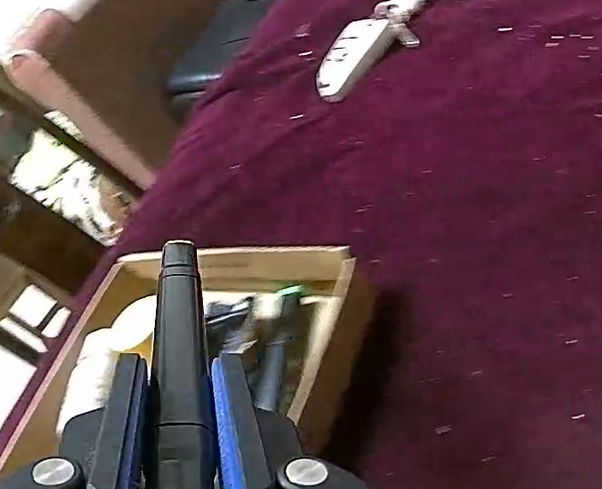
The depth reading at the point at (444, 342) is 23 cm.
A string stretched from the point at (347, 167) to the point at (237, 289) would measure 11 cm.
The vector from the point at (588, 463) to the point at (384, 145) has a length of 23 cm.
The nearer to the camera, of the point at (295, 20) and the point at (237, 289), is the point at (237, 289).
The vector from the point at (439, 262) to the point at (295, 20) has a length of 36 cm.
